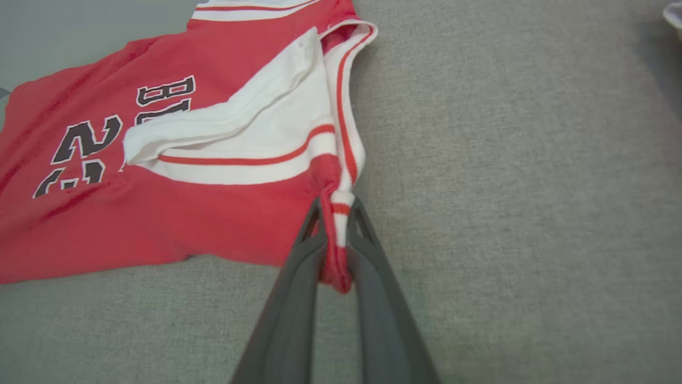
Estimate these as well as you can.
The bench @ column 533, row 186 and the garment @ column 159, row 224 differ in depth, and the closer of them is the bench.
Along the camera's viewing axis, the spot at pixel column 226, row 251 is 5.6 in out.
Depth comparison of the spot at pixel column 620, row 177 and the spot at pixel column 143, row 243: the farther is the spot at pixel column 143, row 243.
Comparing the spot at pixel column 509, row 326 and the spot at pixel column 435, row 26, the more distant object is the spot at pixel column 435, row 26.
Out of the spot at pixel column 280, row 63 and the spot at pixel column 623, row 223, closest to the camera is the spot at pixel column 623, row 223.
